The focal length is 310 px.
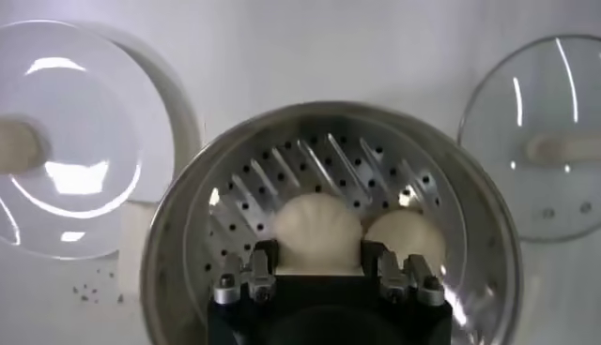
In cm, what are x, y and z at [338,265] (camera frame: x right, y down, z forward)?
(2.4, 6.3, 21.2)

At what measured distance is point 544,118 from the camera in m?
0.431

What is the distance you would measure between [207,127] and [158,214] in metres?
0.231

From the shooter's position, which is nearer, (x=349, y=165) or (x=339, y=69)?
(x=349, y=165)

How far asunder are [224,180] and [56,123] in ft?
1.016

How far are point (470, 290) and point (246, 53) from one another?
385mm

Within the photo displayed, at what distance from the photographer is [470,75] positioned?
1.395 feet

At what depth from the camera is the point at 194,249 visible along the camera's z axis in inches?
12.01

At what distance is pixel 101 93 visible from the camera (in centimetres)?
41.8

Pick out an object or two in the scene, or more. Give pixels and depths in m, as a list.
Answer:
- steamed baozi (318, 233): 0.219 m

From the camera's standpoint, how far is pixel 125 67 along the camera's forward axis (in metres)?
0.401

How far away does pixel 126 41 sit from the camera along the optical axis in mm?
413

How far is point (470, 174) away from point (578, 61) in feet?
1.169

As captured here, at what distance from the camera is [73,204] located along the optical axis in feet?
1.462

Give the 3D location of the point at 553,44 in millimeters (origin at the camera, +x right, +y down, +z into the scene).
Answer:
(343, -178, 418)

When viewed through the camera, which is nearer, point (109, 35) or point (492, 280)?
point (492, 280)

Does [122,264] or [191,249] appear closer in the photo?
[122,264]

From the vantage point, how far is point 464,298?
11.71 inches
